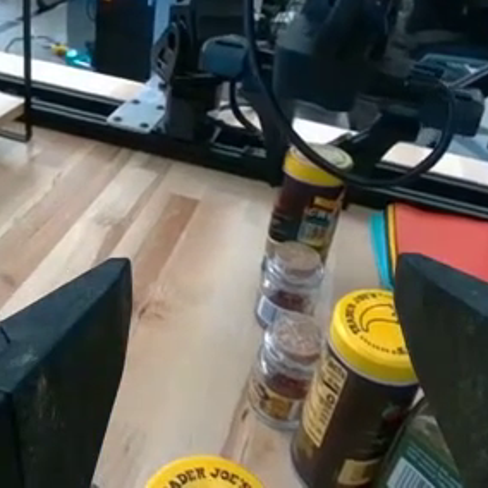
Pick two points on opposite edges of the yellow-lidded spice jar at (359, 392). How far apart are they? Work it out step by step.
Real span ≈ 4.4 cm
Opposite edges: (314, 378), (407, 407)
Span in pixels = √((407 - 314)² + (407 - 378)²) = 97 px
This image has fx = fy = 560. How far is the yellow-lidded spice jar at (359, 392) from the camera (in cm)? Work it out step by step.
Depth = focal length · real span / span in pixels = 560 · 4.4 / 97 = 25.4 cm
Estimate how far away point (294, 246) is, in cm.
38.6
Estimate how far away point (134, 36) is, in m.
2.374
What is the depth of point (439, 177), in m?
0.580
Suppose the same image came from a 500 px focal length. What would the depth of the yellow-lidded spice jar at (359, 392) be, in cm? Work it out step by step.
Depth = focal length · real span / span in pixels = 500 · 4.4 / 97 = 22.7 cm
